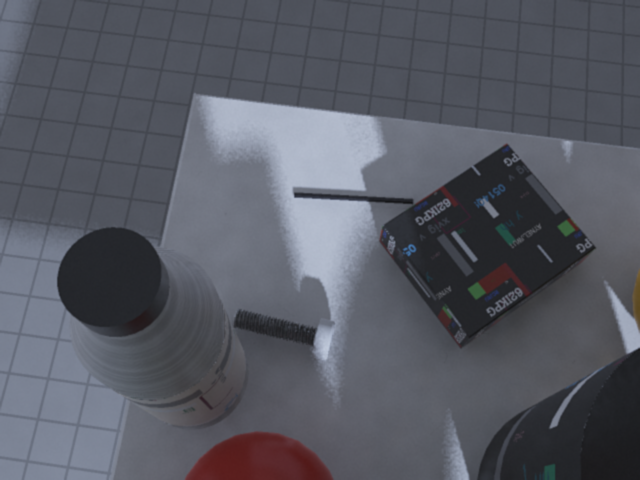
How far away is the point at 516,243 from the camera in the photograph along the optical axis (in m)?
0.378

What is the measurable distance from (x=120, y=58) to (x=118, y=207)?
252 mm

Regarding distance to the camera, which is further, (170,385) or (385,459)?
(385,459)

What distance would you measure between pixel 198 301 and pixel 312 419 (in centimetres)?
13.4

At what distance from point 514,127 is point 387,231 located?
888 millimetres

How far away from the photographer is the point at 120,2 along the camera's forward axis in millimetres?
1288

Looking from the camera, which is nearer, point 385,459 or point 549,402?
point 549,402

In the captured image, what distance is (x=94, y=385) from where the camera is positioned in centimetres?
108.4

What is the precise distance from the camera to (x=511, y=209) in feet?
1.260

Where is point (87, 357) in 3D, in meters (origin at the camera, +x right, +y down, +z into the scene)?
(-0.076, 0.039, 0.262)

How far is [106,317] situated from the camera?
0.739 feet

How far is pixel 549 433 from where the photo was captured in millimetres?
260

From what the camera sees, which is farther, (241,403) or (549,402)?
(241,403)

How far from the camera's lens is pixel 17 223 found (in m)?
1.162

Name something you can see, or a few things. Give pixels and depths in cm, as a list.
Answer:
- bolt [289, 331]: 37.7 cm
- box [484, 244]: 37.8 cm

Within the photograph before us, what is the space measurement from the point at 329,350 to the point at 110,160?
890 mm

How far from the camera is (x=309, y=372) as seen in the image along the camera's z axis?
38.3cm

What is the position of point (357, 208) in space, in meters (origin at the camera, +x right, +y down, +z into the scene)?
(0.019, -0.016, 0.411)
